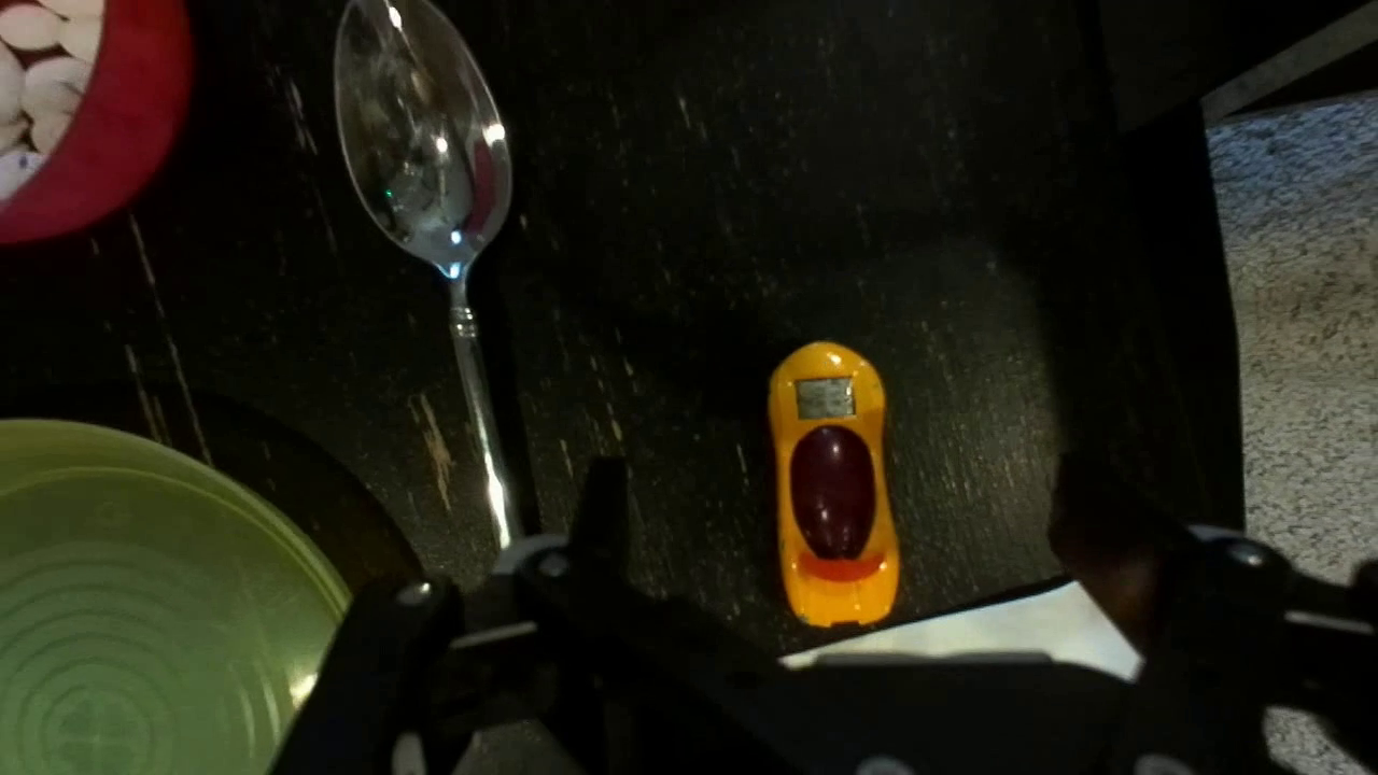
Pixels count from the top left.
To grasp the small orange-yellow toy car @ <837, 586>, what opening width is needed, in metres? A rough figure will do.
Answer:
0.03m
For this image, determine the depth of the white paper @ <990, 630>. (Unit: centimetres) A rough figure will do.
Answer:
22cm
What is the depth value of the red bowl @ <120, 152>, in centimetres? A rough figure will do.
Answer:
20cm
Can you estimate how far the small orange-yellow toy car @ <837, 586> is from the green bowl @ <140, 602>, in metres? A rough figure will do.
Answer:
0.20m
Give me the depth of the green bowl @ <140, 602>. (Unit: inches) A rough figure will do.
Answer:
9in
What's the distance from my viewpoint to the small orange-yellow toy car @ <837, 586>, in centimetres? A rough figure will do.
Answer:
20cm
